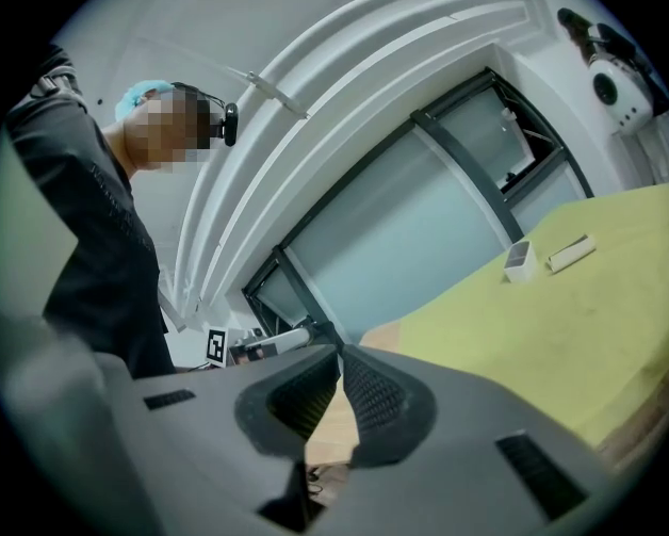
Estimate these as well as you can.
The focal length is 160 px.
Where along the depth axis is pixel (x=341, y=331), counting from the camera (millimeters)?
1469 millimeters
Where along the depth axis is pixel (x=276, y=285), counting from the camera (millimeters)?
1817 millimeters
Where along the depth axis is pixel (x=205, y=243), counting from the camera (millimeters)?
1119 millimeters
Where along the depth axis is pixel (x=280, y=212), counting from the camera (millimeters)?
1139 millimeters
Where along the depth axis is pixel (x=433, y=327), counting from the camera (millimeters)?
553 millimeters
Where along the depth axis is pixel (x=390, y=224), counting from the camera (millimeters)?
1140 millimeters
